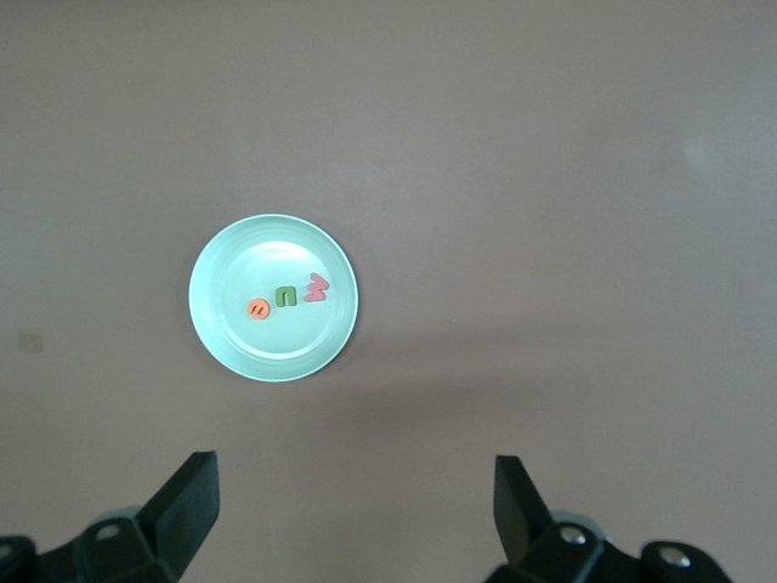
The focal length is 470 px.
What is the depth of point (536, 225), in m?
0.571
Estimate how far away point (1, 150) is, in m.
0.560
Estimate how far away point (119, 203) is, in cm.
56.6
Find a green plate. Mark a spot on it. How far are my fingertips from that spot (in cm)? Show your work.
Where the fingertips would meet: pixel (360, 464), depth ≈ 16.4 cm
Green plate: pixel (261, 346), depth ≈ 57.5 cm
Ahead = object depth - fingertip depth = 57.5 - 16.4 = 41.1 cm
Right of the fingertips ≈ -14.8 cm
Down from the fingertips ≈ 0.6 cm
Total distance = sqrt(ahead^2 + right^2 + down^2) = sqrt(41.1^2 + (-14.8)^2 + 0.6^2) = 43.7 cm
